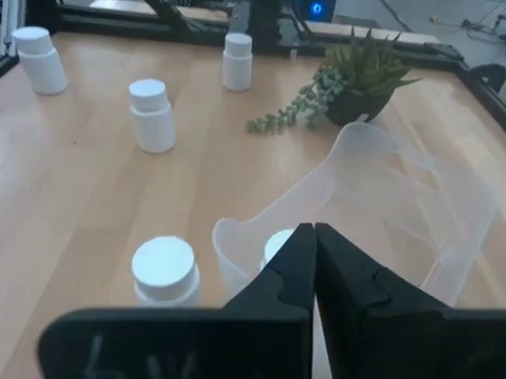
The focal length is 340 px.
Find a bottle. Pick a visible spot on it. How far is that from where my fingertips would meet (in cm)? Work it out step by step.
Where the fingertips would meet: at (315, 247), depth ≈ 10.9 cm
Bottle: at (37, 53), depth ≈ 39.9 cm
Forward = object depth - fingertip depth = 39.9 - 10.9 = 29.0 cm
Right of the fingertips ≈ -29.8 cm
Down from the fingertips ≈ -17.9 cm
Distance = √(forward² + right² + down²) = √(29.0² + (-29.8)² + (-17.9)²) = 45.3 cm
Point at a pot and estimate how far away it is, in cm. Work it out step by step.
Location: (351, 105)
Edges: (328, 110), (383, 106)
Span in pixels = √((383 - 328)² + (110 - 106)²) = 55 px
Actual span ≈ 7.1 cm
Depth = focal length · actual span / span in pixels = 340 · 7.1 / 55 = 43.9 cm
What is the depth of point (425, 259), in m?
0.315
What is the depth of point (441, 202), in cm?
37.6
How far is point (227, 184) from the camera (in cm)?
35.4
